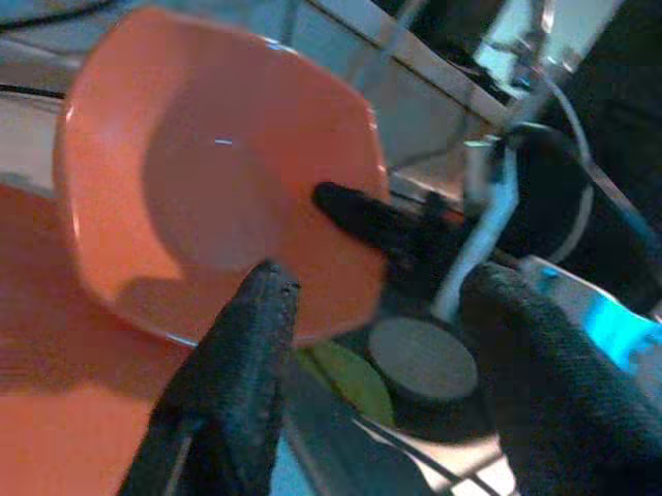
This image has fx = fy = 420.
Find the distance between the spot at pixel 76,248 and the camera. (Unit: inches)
6.3in, roughly.
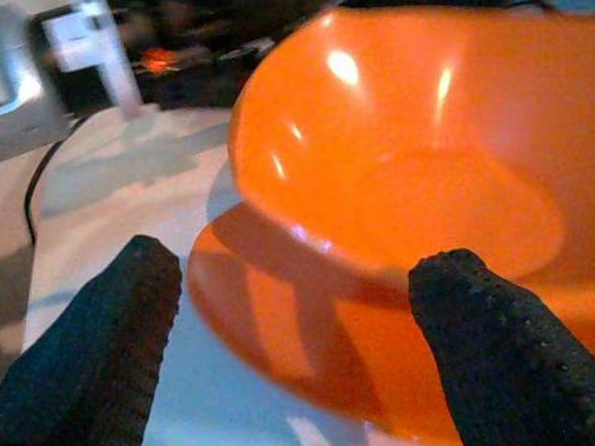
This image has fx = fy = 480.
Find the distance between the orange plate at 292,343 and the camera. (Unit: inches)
6.6in, roughly.
